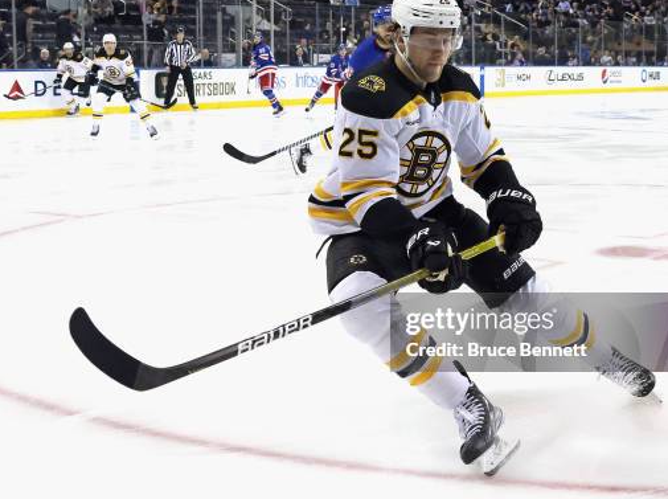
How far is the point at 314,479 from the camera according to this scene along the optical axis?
2450mm

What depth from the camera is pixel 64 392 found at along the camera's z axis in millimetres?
3092

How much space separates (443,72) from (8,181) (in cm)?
588

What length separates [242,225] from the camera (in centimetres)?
600

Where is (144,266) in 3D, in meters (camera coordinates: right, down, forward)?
(-0.84, 0.08, 4.85)

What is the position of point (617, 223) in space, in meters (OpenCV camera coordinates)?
(1.54, -0.14, 5.97)

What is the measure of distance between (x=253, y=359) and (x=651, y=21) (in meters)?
24.3

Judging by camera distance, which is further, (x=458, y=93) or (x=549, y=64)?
(x=549, y=64)

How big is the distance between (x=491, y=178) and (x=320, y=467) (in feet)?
2.81

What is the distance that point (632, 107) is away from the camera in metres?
17.8

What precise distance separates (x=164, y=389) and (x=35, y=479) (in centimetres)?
70

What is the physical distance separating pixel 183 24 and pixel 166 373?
15.3m

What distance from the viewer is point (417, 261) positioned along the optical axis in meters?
2.41

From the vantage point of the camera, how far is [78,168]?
29.0ft

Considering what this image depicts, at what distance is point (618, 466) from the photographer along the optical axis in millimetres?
2533

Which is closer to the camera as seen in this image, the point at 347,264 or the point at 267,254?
the point at 347,264

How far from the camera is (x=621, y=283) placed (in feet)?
14.5

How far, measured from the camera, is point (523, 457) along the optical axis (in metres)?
2.58

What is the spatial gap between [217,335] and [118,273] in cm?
117

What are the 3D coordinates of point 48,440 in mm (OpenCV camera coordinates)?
(-702, 468, 2691)

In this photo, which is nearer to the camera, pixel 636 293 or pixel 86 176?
pixel 636 293

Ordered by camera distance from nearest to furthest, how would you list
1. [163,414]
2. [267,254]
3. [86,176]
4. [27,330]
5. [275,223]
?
[163,414] → [27,330] → [267,254] → [275,223] → [86,176]

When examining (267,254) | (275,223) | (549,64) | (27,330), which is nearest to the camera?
(27,330)
